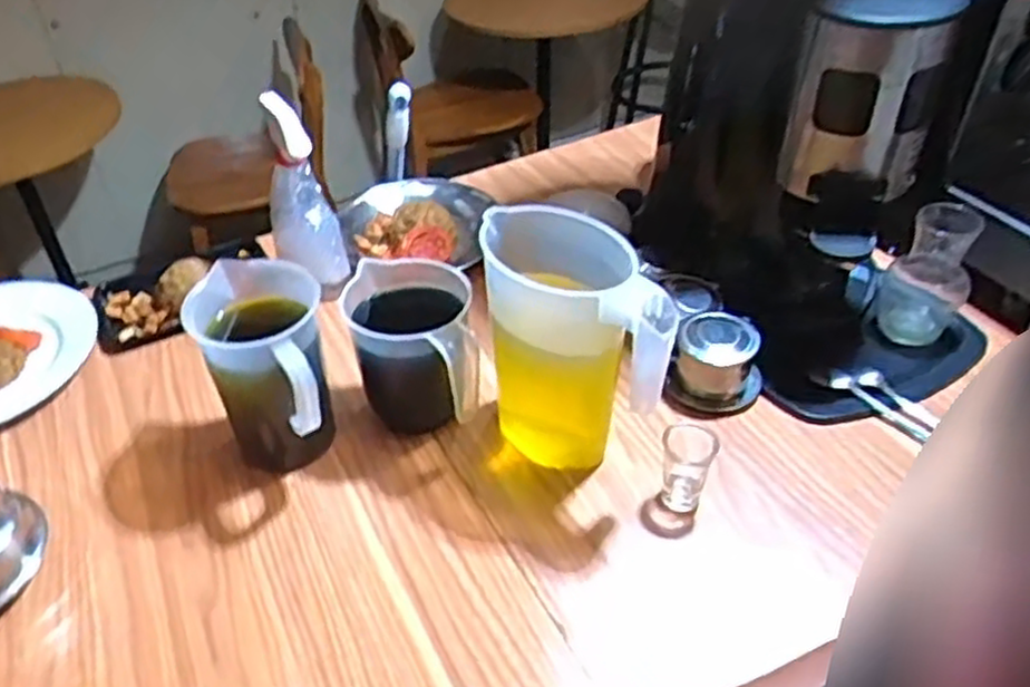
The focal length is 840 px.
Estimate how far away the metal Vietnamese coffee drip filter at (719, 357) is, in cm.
80.5
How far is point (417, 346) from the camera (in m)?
0.737
